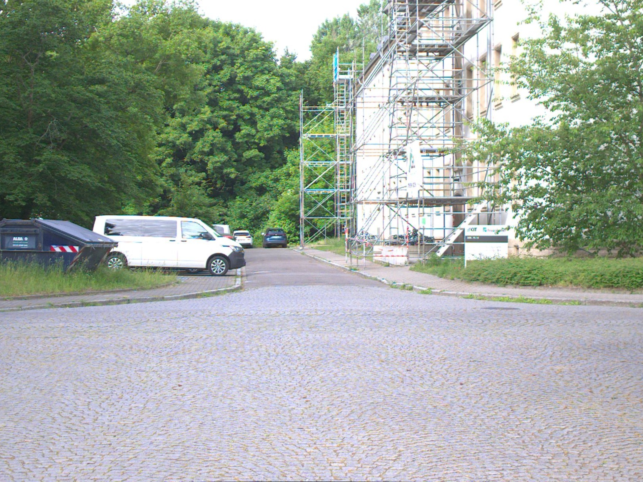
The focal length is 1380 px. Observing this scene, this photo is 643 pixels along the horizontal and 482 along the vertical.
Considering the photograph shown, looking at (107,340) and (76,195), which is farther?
(76,195)

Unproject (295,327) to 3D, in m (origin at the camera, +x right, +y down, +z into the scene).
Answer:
(-0.38, 1.27, 20.23)

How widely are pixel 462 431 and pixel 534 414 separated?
1.07 meters

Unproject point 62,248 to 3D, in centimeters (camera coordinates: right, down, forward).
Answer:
(-602, 18, 3195)

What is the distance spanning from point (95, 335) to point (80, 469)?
10.4m

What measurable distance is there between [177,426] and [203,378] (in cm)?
307

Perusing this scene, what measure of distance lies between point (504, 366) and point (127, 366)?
13.3ft

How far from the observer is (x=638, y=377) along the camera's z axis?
14.1 metres

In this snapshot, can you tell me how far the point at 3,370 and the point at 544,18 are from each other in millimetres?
25472

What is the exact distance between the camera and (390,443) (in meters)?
9.48

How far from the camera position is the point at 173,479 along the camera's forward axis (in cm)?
812

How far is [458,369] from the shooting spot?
14441 millimetres

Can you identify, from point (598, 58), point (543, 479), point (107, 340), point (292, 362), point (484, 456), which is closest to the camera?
point (543, 479)

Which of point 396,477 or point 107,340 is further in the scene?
point 107,340

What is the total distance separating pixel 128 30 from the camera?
227 feet

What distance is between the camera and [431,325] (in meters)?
20.9

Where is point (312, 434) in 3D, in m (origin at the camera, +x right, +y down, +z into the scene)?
(-0.06, 1.38, 9.90)

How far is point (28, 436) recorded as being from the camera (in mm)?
9847

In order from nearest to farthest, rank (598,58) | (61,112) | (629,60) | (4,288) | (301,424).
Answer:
1. (301,424)
2. (4,288)
3. (629,60)
4. (598,58)
5. (61,112)

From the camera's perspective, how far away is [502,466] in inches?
342

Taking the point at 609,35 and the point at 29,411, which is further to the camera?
the point at 609,35

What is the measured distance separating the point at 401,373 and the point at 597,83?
74.0 ft

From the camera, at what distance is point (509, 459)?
8.98 meters
